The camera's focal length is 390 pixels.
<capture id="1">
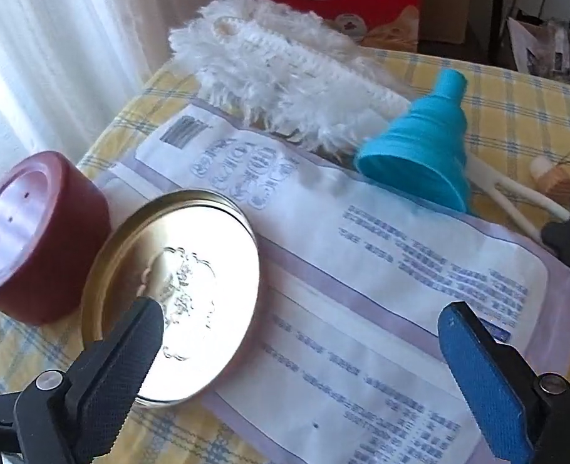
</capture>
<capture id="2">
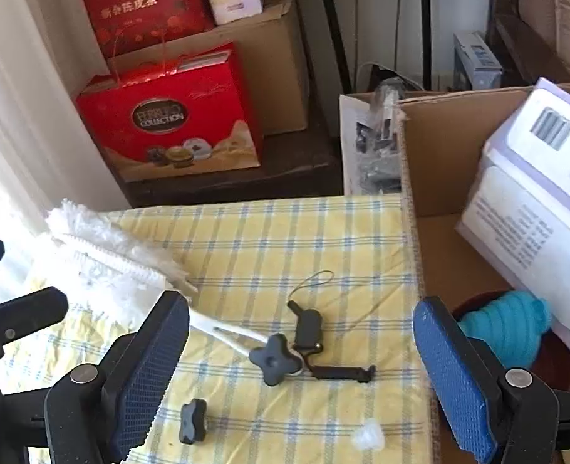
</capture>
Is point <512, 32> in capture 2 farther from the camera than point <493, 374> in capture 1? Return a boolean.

True

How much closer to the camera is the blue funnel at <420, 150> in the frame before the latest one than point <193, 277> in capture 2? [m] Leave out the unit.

0.237

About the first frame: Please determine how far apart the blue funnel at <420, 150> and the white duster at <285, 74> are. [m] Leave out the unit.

0.104

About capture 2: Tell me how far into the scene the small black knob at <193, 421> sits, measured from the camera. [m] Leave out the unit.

0.268

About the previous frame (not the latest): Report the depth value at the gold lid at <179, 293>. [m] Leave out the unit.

0.191

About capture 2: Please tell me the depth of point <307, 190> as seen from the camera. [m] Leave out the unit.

0.762

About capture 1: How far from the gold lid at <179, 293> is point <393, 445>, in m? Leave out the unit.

0.124

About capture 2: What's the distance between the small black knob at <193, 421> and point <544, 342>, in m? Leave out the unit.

0.271

